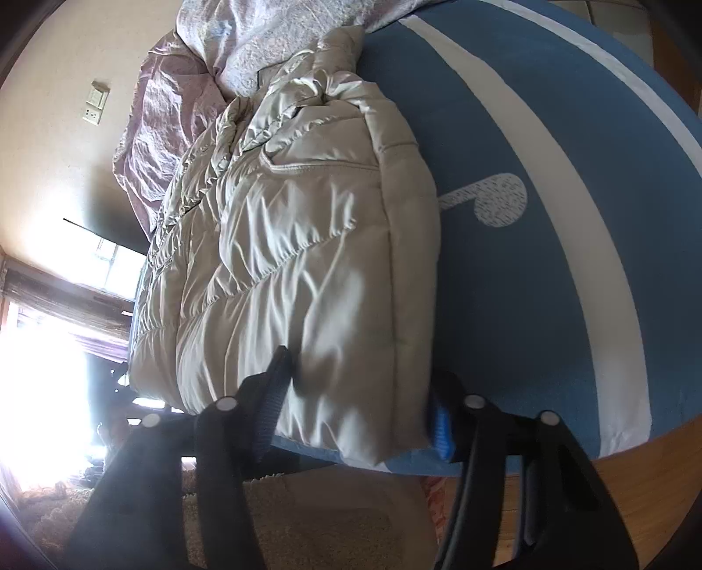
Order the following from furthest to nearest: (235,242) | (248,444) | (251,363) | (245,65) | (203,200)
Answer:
(245,65)
(203,200)
(235,242)
(251,363)
(248,444)

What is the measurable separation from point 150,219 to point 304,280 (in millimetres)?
891

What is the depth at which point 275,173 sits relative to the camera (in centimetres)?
16.4

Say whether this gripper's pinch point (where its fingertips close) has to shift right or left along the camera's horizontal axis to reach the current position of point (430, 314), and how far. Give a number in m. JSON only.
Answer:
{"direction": "right", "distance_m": 0.028}

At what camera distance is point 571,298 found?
0.086 meters

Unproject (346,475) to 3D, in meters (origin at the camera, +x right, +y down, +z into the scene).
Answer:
(-0.005, 0.259, 0.302)

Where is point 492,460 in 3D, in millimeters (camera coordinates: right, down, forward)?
(35, 43, 49)

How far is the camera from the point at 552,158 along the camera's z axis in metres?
0.101

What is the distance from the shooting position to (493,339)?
0.103 m

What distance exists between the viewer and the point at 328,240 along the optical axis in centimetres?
11.7

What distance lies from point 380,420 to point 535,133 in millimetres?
168

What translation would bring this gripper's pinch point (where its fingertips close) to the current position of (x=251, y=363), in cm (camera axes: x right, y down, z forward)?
(-5.6, 0.7, 0.9)

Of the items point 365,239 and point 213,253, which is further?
point 213,253

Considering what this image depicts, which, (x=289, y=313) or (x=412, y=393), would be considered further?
(x=289, y=313)

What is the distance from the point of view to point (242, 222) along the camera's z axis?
17.4cm

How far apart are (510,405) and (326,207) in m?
0.121

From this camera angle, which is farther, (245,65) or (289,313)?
(245,65)

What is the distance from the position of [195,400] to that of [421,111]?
0.291m

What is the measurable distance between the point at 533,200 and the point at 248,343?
0.563 feet

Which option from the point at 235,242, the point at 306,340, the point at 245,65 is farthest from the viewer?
the point at 245,65

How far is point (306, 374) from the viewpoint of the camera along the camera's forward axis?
0.347 feet

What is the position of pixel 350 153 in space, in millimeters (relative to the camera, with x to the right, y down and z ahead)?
(0, -71, 133)

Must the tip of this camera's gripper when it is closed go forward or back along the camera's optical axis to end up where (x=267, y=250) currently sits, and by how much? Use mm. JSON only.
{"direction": "forward", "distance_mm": 21}

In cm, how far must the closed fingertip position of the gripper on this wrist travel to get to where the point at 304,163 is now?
11.4

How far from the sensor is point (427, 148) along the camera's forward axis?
0.155 m

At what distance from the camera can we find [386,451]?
0.273ft

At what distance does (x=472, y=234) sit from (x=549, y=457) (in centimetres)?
10.5
